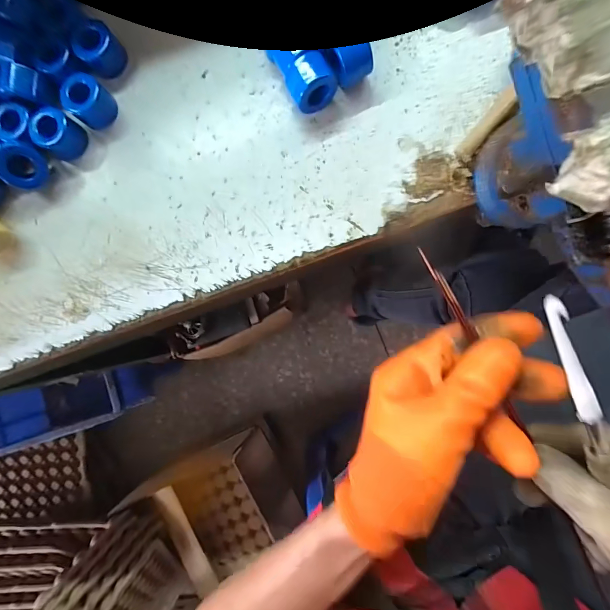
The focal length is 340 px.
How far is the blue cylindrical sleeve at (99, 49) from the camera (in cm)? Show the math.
Edge pixels: (78, 28), (122, 73)
Real size ≈ 4.3 cm
Size in pixels = sqrt((122 - 78)^2 + (73 - 28)^2) = 63 px
Distance from the camera = focal length * real size / size in pixels = 340 * 4.3 / 63 = 23.2 cm
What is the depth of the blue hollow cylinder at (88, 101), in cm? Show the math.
Edge pixels: (65, 79), (110, 125)
Real size ≈ 4.4 cm
Size in pixels = sqrt((110 - 65)^2 + (125 - 79)^2) = 64 px
Distance from the camera = focal length * real size / size in pixels = 340 * 4.4 / 64 = 23.4 cm
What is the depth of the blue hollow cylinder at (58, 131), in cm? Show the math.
Edge pixels: (32, 114), (82, 155)
Real size ≈ 4.4 cm
Size in pixels = sqrt((82 - 32)^2 + (155 - 114)^2) = 65 px
Distance from the camera = focal length * real size / size in pixels = 340 * 4.4 / 65 = 23.0 cm
